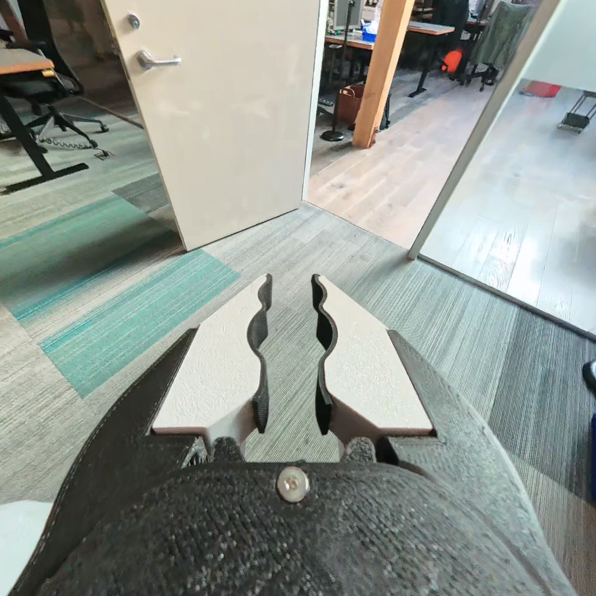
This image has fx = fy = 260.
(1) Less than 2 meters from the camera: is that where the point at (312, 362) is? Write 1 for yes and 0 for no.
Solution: 1
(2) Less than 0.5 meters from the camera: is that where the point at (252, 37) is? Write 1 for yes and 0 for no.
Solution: 0
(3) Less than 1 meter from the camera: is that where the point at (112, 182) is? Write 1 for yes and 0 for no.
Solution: 0
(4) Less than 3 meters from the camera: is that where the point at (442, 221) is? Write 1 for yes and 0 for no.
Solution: 1
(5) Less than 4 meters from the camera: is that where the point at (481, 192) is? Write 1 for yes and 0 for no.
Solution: 1
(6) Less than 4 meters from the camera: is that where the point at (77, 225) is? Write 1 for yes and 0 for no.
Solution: 1
